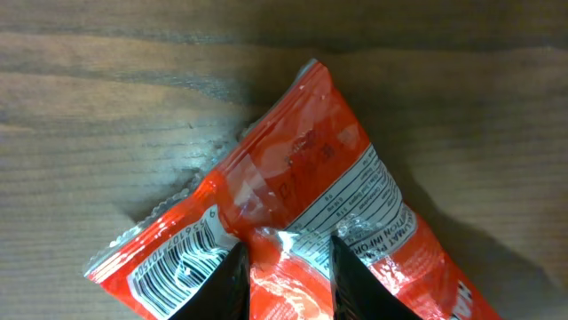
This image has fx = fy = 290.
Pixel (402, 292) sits 94 millimetres from the camera.
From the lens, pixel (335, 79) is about 101 millimetres away.
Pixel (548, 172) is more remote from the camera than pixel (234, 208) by 21 millimetres.
